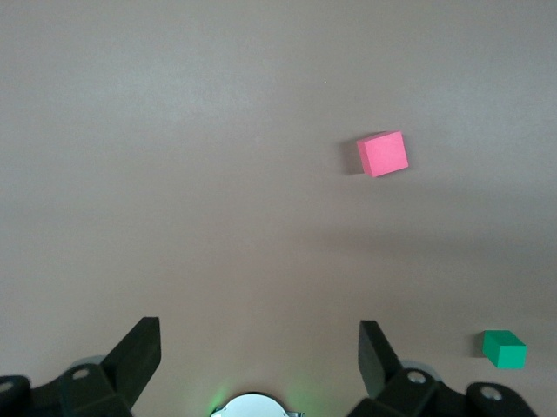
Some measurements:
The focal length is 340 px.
From the camera's point of view, is the point at column 38, row 247 or the point at column 416, row 46 farther away? Tell me briefly.
I think the point at column 38, row 247.

What's the distance from my viewpoint to the point at column 126, row 249? Tell me briefly.
The depth is 645 mm.

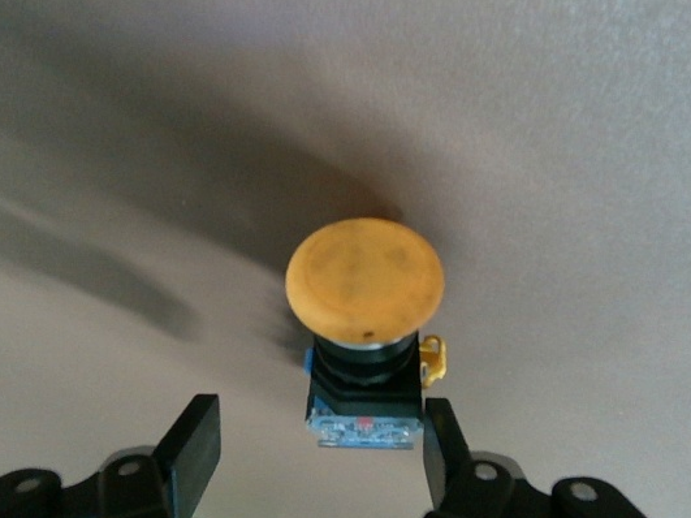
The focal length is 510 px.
From the camera's point of view, is the point at column 639, row 440 or the point at column 253, row 497 farther away? Tell me briefly.
I think the point at column 253, row 497.

What's the distance from my viewpoint to the point at column 322, row 70? Tell me briefly.
The depth is 109 mm.

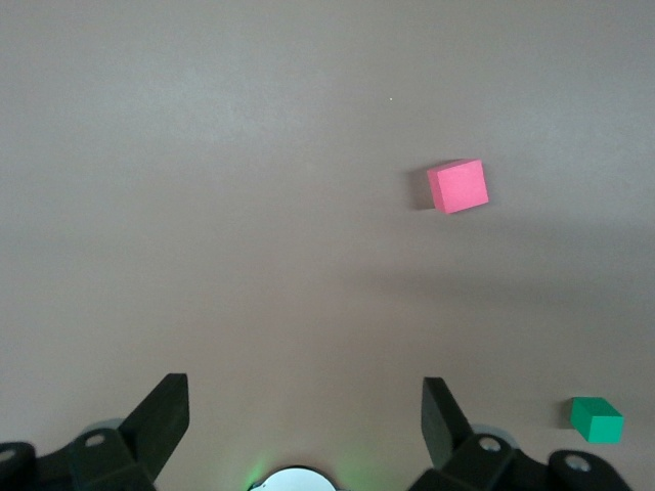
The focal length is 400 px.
What's the distance from my viewpoint to the point at column 148, row 98? Tell me briefly.
The depth is 566 mm.

